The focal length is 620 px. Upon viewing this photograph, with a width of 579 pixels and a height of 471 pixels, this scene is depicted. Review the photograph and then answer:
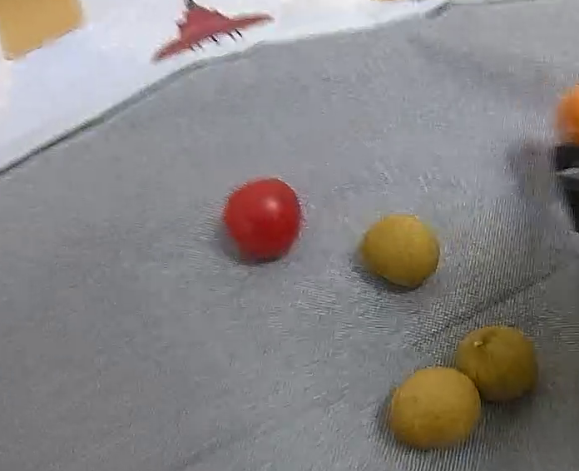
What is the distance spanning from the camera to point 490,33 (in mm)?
333

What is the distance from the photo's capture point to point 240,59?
343 mm

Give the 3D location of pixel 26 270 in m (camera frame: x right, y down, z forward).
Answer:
(-0.117, 0.011, 0.259)

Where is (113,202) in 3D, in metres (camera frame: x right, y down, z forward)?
(-0.081, -0.017, 0.278)

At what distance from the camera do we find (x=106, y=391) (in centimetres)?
21.0

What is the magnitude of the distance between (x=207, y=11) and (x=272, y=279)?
0.783 ft

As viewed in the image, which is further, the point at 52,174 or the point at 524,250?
the point at 52,174

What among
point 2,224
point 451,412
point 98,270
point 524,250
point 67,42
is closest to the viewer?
point 451,412

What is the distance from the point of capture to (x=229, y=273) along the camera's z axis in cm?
23.8

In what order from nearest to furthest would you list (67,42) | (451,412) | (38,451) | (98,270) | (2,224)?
1. (451,412)
2. (38,451)
3. (98,270)
4. (2,224)
5. (67,42)

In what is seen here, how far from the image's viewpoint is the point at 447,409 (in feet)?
0.556

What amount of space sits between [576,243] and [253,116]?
16.3 cm

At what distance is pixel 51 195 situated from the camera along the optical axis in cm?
29.0

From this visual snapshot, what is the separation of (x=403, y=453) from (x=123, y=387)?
0.100 meters

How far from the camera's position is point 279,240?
23.5 cm

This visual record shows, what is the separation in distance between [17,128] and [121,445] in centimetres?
22.7

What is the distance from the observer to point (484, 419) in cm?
17.9

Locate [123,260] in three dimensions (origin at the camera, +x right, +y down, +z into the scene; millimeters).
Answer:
(-69, 9, 252)

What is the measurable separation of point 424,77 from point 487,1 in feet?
0.343

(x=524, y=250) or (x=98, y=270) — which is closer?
(x=524, y=250)

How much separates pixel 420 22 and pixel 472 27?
3.1cm

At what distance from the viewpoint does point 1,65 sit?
383 millimetres

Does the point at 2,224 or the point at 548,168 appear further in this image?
the point at 2,224
